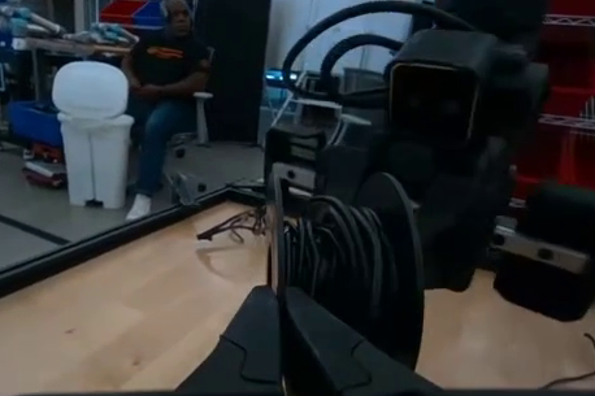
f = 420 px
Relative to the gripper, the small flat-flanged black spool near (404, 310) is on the right.
